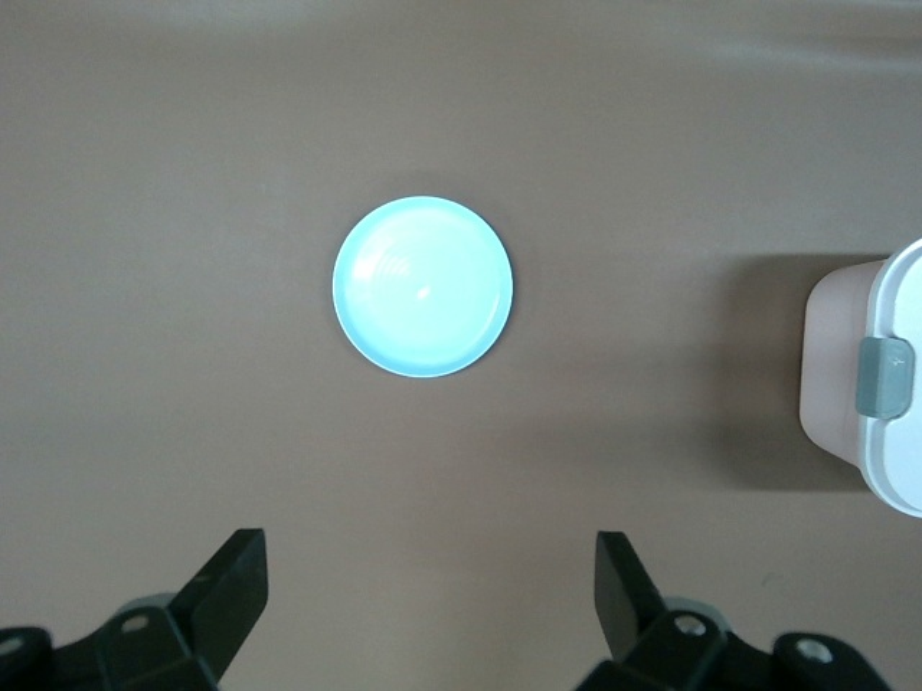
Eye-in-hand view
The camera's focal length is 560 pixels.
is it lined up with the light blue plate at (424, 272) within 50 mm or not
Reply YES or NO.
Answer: NO
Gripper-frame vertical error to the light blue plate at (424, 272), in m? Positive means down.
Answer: -0.107
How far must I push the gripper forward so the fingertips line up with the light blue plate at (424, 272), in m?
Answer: 0.431
